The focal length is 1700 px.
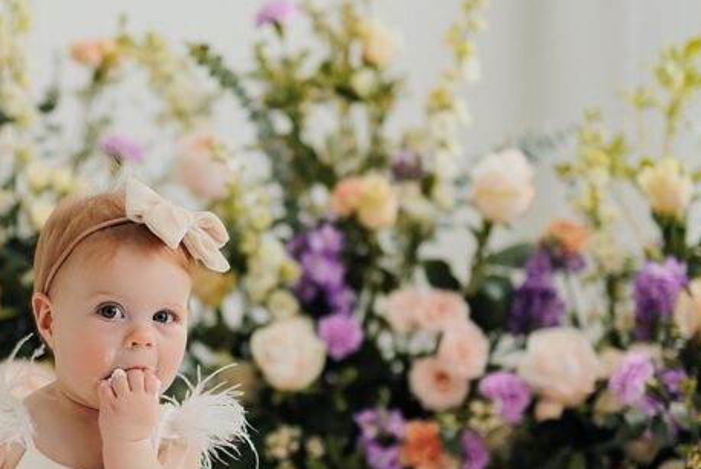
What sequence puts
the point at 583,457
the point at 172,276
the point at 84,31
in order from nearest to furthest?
the point at 172,276 → the point at 583,457 → the point at 84,31

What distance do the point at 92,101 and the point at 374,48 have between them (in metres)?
0.63

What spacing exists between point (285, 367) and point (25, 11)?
0.92 metres

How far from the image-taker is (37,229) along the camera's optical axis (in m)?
3.41

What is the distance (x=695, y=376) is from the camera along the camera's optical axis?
10.7 feet

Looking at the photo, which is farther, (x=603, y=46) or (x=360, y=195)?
(x=603, y=46)

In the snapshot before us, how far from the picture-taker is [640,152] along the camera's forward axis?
4.27 m

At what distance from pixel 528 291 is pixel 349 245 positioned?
1.26 ft

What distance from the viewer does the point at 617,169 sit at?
11.5 ft

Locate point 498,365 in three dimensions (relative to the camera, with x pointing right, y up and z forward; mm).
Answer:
(307, -274, 3571)

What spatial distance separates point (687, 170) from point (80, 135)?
4.31 ft

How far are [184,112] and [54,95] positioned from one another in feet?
0.91

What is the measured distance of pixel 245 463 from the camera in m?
3.49

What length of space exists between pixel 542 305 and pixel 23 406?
1616 mm

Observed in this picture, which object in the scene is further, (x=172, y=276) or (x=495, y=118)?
(x=495, y=118)

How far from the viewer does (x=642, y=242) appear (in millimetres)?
3584

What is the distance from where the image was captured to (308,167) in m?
3.59

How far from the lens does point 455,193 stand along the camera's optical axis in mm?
3668

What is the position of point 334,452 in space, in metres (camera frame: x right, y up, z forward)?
(-0.03, -0.43, 3.38)

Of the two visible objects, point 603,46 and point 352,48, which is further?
point 603,46

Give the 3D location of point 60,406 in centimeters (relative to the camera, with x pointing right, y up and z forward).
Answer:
(-38, -22, 219)

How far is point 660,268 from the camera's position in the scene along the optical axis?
3.38 metres

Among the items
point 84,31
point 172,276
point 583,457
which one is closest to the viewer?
point 172,276
